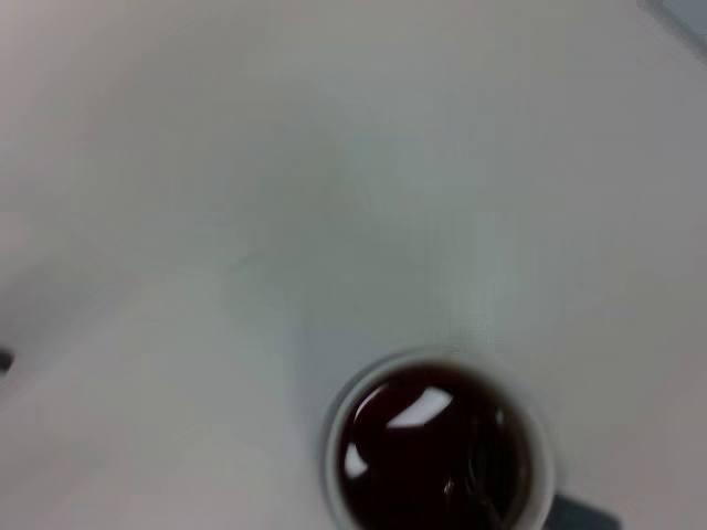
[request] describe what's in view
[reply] A slightly blurry top-down view of a pale surface with a light-rimmed cup of dark liquid near the bottom and small dark bits at the left edge and lower right.
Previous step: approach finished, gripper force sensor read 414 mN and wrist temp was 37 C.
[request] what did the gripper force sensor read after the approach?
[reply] 414 mN
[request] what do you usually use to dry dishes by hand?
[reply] A dish towel
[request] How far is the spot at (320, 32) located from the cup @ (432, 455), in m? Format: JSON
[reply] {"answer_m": 0.239}
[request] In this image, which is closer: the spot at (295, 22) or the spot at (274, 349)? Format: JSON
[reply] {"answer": "spot at (274, 349)"}
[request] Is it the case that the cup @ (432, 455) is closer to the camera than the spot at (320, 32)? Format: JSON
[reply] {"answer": true}
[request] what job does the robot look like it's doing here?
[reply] Possibly reaching for a drink
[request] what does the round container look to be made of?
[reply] Probably ceramic
